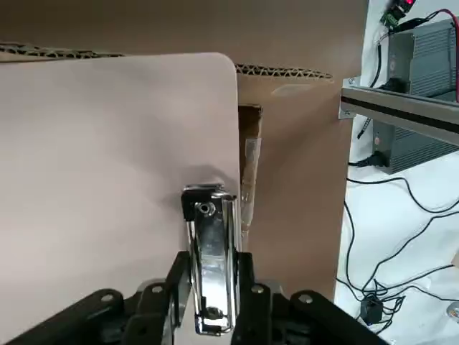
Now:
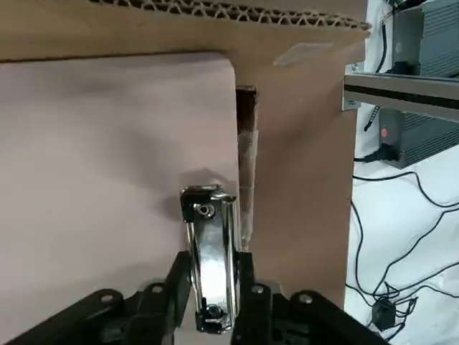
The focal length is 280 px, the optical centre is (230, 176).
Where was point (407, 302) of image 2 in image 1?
[395, 300]
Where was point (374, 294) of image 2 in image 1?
[363, 290]
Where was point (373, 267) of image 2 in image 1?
[363, 264]
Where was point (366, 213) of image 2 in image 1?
[358, 212]
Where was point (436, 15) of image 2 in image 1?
[425, 39]
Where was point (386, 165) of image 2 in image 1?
[378, 170]
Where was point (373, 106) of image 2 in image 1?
[366, 118]
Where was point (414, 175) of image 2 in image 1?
[403, 181]
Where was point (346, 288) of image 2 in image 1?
[336, 282]
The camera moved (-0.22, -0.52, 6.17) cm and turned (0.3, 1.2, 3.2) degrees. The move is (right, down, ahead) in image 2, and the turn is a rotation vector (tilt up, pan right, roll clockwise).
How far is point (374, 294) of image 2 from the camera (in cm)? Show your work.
Same point in image 1: (363, 290)
Lens distortion: small
Without the rotation = (363, 290) rotated by (-0.3, -1.2, -3.2) degrees = (362, 283)
Parallax in x = 362 − 374 = -12 px
Pixels from centre = 362 − 230 = 132 px
Depth = (focal length × move right − pixels from centre × move ahead) ÷ parallax = (280 × (-0.22) − 132 × 6.17) ÷ (-12) = (-61.6 − 814.44) ÷ (-12) = -876.04 ÷ (-12) = 73.0 cm
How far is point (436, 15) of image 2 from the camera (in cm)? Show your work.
Same point in image 1: (425, 39)
Lens distortion: small
Without the rotation = (425, 39) rotated by (-0.3, -1.2, -3.2) degrees = (408, 32)
Parallax in x = 408 − 436 = -28 px
Pixels from centre = 408 − 230 = 178 px
Depth = (focal length × move right − pixels from centre × move ahead) ÷ parallax = (280 × (-0.22) − 178 × 6.17) ÷ (-28) = (-61.6 − 1098.26) ÷ (-28) = -1159.86 ÷ (-28) = 41.4 cm
